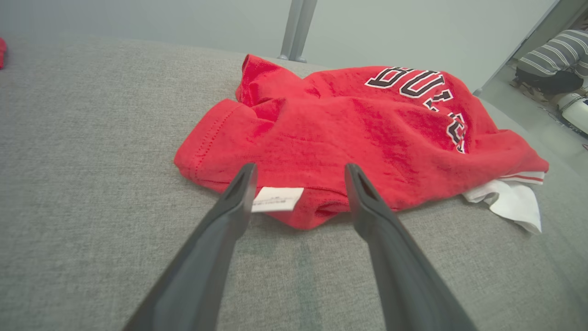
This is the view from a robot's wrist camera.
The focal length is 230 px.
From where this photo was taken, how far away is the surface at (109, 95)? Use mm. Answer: 188 millimetres.
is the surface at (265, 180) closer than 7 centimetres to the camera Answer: No.
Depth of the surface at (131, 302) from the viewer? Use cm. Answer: 10.6 centimetres.
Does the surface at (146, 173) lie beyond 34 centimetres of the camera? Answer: No.
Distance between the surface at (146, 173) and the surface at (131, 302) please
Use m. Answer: 0.077 metres.
